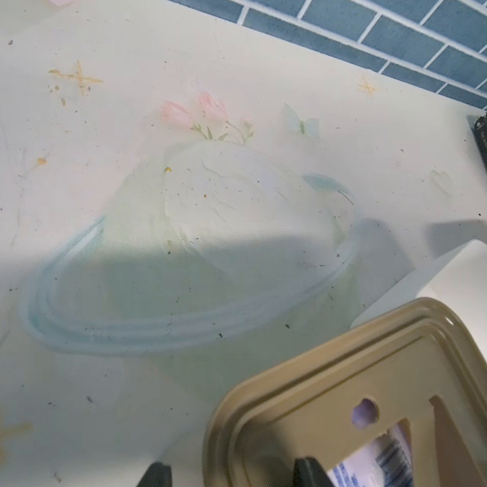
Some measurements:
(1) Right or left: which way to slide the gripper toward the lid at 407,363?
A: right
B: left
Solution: A: right
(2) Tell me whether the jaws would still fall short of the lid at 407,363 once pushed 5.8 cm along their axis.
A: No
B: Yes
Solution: A: No
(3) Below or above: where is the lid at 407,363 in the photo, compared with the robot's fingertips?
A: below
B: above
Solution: B: above
